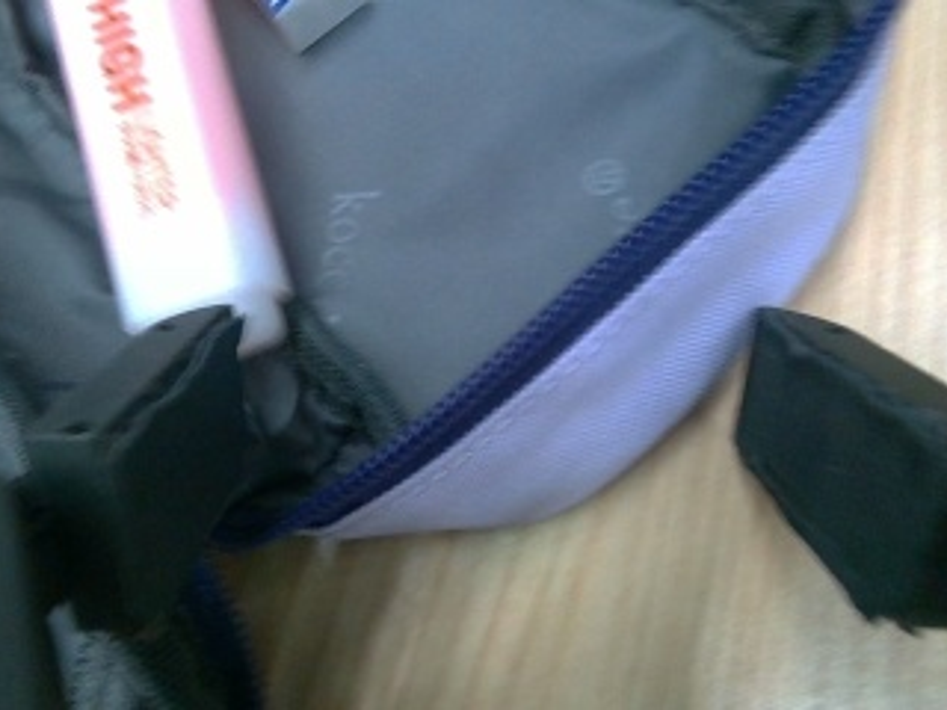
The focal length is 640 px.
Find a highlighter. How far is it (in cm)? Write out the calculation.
Location: (193, 252)
Edge pixels: (93, 191), (251, 152)
Span in the image = √((251 - 93)² + (191 - 152)²) = 163 px
True span ≈ 2.5 cm
Distance from the camera = focal length · true span / span in the image = 640 · 2.5 / 163 = 9.8 cm
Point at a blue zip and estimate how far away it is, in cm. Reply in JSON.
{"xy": [741, 164], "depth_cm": 8.4}
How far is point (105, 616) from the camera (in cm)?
6.6
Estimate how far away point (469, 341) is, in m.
0.104
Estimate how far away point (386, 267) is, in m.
0.110
